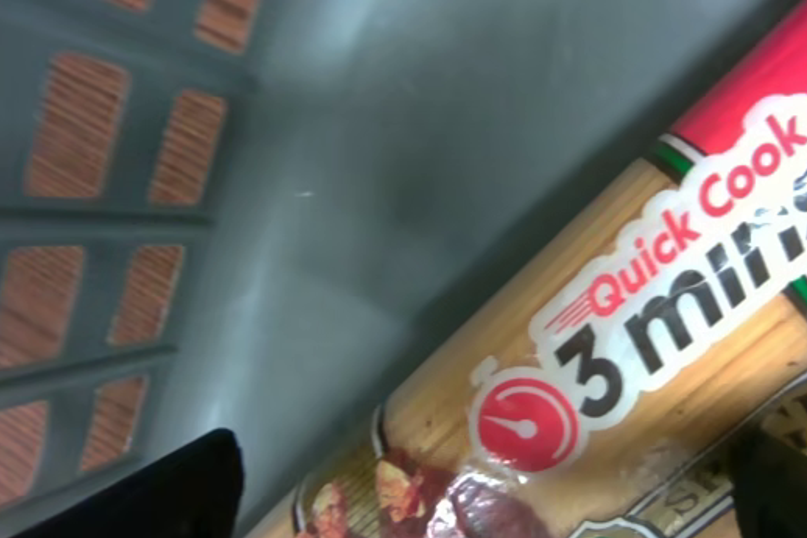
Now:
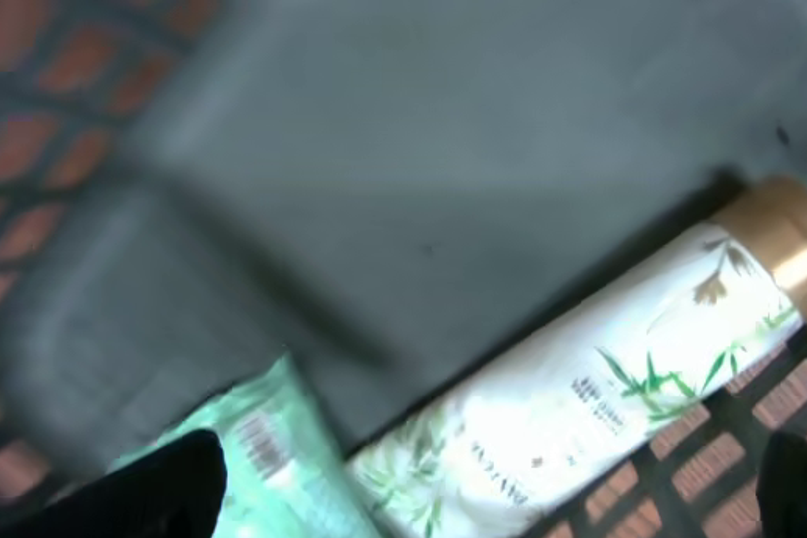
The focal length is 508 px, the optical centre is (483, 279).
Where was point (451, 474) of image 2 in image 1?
out of view
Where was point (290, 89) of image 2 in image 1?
[284, 455]
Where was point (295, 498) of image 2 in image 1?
out of view
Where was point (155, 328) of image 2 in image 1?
out of view
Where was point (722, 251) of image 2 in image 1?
out of view
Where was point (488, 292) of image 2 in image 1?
out of view
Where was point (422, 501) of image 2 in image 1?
out of view
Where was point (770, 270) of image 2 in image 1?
out of view
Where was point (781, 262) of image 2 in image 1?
out of view
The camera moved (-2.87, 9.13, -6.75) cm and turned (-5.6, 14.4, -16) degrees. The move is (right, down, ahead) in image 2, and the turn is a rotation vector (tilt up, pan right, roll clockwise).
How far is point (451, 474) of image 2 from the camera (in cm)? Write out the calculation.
Same point in image 1: out of view, so can't triangulate
Estimated depth ~ 20.4 cm
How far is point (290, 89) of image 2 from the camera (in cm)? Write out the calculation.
Same point in image 1: (284, 455)
Lens distortion: small
With the camera's turn undone = (284, 455) rotated by (5.6, -14.4, 16) degrees = (84, 336)
Parallax in y = 336 - 89 = 247 px
Pixels from centre = 336 - 279 = 57 px
Depth = (focal length * move down - pixels from centre * move ahead) / parallax = (508 * 9.13 - 57 * (-6.75)) / 247 = (4638.04 - (-384.75)) / 247 = 5022.79 / 247 = 20.3 cm
